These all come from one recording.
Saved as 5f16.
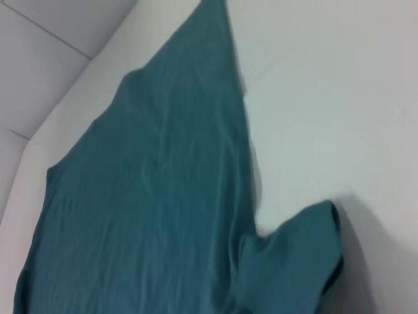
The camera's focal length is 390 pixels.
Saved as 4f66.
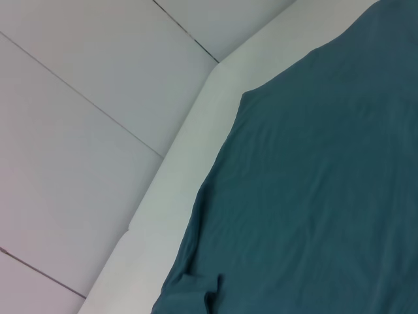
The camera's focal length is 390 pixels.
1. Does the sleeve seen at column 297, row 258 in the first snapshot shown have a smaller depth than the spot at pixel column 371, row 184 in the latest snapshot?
yep
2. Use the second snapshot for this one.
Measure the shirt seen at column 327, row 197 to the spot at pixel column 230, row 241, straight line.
14.5 centimetres
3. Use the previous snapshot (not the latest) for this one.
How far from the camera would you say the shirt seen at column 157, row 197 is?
44.1 centimetres
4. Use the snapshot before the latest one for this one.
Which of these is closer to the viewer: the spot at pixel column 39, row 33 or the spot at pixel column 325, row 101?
the spot at pixel column 325, row 101
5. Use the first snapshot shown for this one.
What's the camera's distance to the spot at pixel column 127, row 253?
43.9 centimetres
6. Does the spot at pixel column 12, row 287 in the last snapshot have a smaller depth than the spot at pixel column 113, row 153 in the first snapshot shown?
nope
